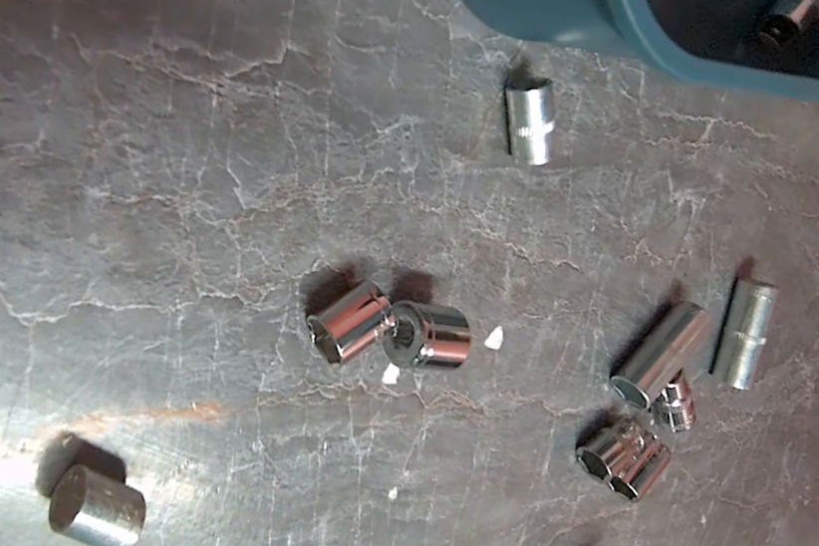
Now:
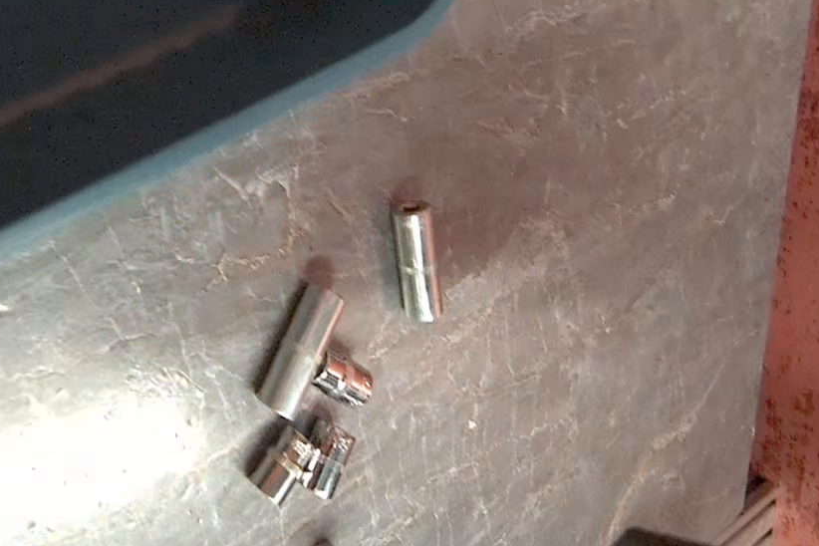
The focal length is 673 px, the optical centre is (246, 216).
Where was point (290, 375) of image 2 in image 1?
[656, 364]
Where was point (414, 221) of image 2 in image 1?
[763, 292]
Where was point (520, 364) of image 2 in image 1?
[748, 487]
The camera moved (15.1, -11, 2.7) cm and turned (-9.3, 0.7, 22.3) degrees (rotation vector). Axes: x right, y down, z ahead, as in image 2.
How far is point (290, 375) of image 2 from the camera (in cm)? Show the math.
In image 1: (656, 364)
Lens distortion: small, but non-square pixels can throw off triangulation
Depth by eye ≈ 25.5 cm
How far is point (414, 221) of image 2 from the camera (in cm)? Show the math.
In image 1: (763, 292)
Lens distortion: small
Without the rotation = (763, 292) rotated by (9.3, -0.7, -22.3) degrees = (729, -17)
Parallax in x = 729 − 414 = 315 px
Pixels from centre = 729 − 246 = 483 px
Depth = (focal length × move right − pixels from centre × move ahead) / parallax = (673 × 15.1 − 483 × 2.7) / 315 = (10162.3 − 1304.1) / 315 = 8858.2 / 315 = 28.1 cm
